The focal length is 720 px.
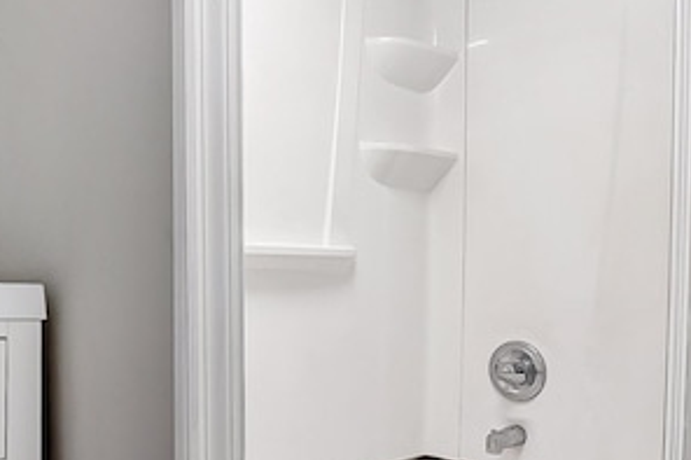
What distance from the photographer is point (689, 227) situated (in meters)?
2.29

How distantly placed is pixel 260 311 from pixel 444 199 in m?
0.92

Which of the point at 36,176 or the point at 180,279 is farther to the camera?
the point at 36,176

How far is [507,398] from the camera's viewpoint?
2.54m

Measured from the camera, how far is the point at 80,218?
1210 millimetres

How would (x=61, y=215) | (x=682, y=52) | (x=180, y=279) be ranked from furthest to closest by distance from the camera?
1. (x=682, y=52)
2. (x=61, y=215)
3. (x=180, y=279)

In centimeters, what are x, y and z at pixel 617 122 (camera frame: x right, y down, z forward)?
(79, -31, 240)

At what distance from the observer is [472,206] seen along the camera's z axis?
267 centimetres

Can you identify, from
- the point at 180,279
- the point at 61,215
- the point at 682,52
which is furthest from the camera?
the point at 682,52

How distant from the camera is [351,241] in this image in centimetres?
241

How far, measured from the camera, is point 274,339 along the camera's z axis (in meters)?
2.15

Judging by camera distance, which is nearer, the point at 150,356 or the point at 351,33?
the point at 150,356

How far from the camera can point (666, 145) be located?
2.32 m

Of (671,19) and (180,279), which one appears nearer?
(180,279)

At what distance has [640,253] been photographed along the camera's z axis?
2.34m

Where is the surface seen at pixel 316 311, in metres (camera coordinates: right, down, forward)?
(-0.10, 0.26, 2.29)

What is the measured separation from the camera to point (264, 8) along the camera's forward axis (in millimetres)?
2193

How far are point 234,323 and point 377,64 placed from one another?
1.70 metres

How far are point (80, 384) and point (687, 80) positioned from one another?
1.92 m

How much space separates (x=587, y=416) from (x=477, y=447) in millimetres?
394

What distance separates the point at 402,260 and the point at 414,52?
0.70 m

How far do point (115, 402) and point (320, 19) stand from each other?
5.20 feet

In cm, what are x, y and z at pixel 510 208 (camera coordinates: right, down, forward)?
(53, -6, 258)
